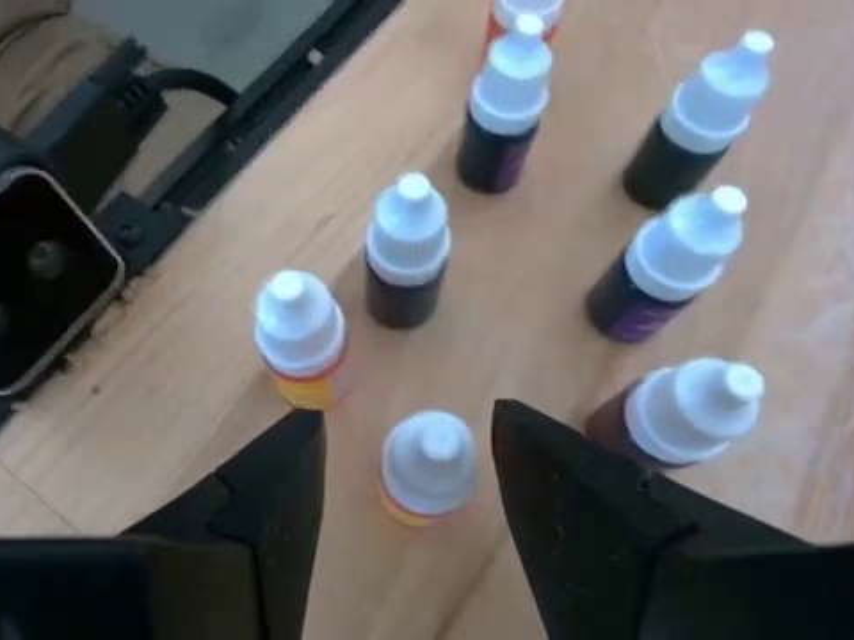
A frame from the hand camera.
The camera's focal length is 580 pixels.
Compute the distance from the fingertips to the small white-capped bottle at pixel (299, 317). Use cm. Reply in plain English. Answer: Straight-line range from the fingertips to the small white-capped bottle at pixel (299, 317): 2.9 cm.
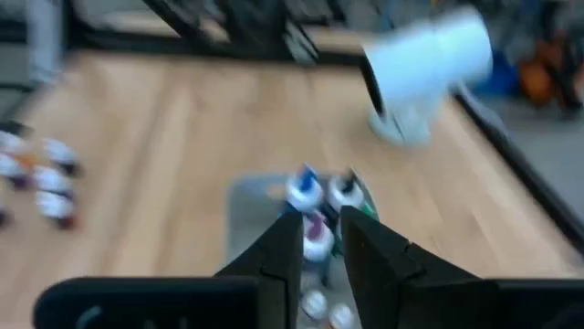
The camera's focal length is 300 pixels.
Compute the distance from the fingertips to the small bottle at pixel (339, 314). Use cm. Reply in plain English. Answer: Straight-line range from the fingertips to the small bottle at pixel (339, 314): 20.4 cm.
